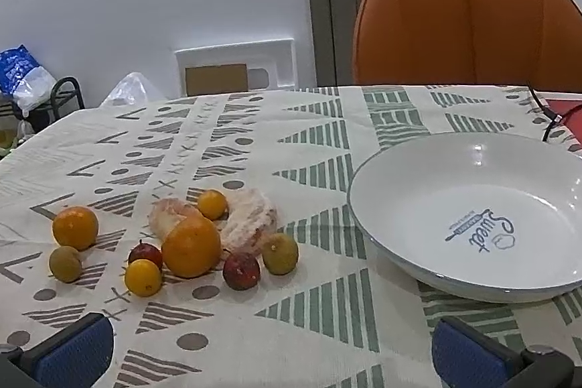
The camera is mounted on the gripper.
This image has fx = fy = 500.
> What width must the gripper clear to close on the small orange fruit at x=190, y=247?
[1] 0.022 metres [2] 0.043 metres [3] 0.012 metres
[2]
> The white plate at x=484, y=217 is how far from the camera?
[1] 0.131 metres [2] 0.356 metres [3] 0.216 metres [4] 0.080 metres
[2]
